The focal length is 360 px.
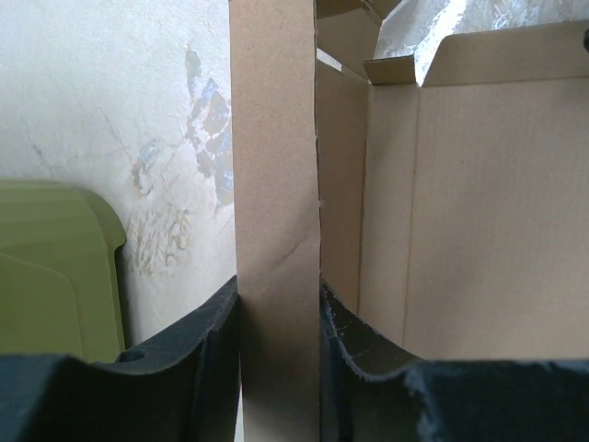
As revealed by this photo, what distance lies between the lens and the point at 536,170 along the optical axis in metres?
0.193

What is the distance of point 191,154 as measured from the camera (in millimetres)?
272

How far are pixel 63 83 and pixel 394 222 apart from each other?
11.96 inches

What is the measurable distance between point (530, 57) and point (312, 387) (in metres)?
0.196

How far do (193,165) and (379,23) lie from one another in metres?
0.161

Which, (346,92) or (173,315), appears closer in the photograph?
(346,92)

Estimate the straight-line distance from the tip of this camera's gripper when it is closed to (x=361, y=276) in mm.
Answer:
102

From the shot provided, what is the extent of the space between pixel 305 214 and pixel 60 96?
0.318m

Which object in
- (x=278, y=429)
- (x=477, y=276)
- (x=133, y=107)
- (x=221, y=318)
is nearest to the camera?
(x=221, y=318)

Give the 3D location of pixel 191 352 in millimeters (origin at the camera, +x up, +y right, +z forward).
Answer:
(-26, -22, 72)

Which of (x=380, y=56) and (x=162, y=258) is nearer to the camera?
(x=380, y=56)

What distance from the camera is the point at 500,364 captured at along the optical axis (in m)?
0.034

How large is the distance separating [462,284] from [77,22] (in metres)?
0.357

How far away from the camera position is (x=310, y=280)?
0.355ft

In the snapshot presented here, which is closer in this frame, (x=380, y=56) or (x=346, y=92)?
(x=346, y=92)

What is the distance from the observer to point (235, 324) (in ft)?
0.323

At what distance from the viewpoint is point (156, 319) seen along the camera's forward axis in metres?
0.311

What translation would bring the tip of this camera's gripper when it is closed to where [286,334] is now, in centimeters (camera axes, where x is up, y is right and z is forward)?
(-1.1, 0.4, -3.5)

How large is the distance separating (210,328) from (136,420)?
0.136ft

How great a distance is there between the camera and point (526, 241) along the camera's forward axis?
199mm

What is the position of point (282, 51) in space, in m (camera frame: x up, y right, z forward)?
(0.048, -0.005, 0.099)

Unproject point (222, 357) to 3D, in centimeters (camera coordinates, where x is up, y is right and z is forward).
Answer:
(-3.3, -1.9, 8.8)

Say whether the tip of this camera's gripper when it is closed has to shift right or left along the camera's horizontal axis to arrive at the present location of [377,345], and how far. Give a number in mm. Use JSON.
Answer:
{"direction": "right", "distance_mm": 25}

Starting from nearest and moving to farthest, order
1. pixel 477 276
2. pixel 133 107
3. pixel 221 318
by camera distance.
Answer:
1. pixel 221 318
2. pixel 477 276
3. pixel 133 107

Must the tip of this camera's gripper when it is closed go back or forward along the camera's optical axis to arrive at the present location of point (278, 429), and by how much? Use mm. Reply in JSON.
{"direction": "back", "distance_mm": 29}

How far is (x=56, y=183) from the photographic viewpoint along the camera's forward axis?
284 millimetres

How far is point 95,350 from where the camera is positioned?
26.9cm
